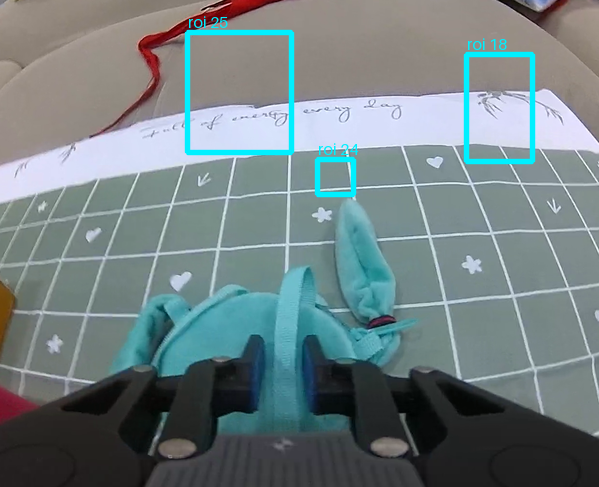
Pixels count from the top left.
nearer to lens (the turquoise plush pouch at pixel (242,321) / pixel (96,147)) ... the turquoise plush pouch at pixel (242,321)
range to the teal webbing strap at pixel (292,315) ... 6.0 inches
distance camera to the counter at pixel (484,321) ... 7.2 inches
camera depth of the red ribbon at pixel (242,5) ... 20.3 inches
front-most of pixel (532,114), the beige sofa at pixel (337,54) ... pixel (532,114)
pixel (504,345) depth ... 6.8 inches
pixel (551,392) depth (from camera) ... 5.9 inches
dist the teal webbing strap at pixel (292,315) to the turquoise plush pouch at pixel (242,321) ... 1.0 inches
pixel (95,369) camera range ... 7.4 inches
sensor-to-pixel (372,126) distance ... 11.9 inches
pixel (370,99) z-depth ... 13.0 inches
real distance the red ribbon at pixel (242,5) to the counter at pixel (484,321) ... 23.4 inches
